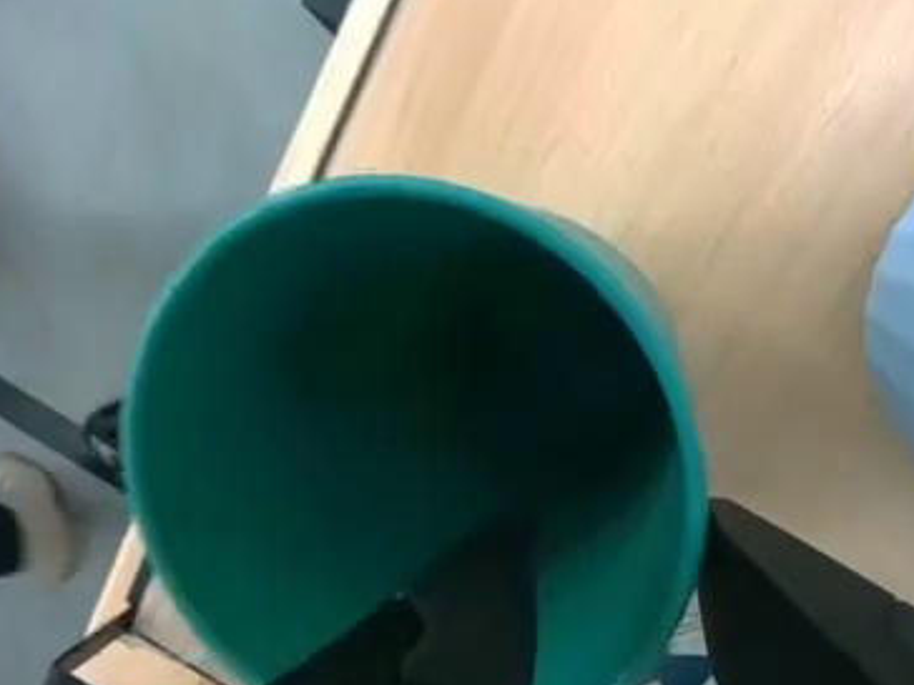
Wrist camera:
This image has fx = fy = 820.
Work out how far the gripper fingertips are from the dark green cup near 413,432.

6.5 cm

